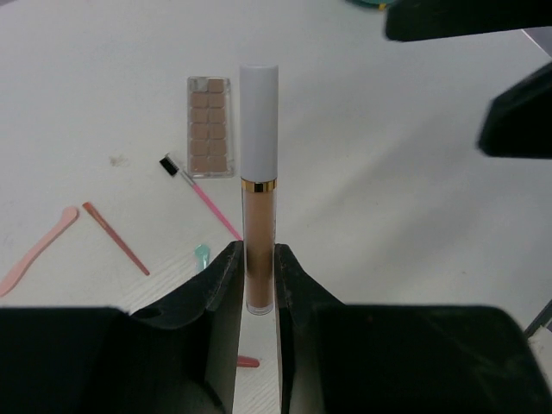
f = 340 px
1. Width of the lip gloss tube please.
Approx. 1.2 centimetres
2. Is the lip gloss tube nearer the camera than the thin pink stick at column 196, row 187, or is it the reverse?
The lip gloss tube
